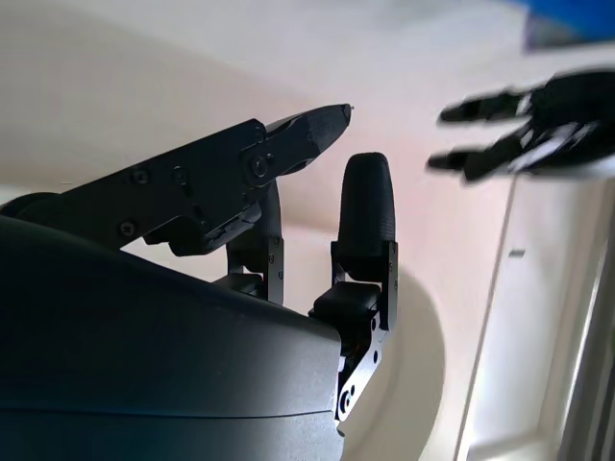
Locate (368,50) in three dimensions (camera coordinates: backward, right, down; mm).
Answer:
(-426, 60, -205)

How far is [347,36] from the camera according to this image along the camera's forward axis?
0.40 meters

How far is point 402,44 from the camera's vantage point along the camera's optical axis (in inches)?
15.98

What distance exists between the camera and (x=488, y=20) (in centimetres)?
34.6

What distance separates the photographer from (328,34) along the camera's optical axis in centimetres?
40.4

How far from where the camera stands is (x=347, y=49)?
0.43 m

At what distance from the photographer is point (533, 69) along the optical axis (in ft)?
1.40

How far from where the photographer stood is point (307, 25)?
1.289 feet

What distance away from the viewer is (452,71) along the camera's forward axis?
45.3 cm

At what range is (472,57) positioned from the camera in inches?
16.32
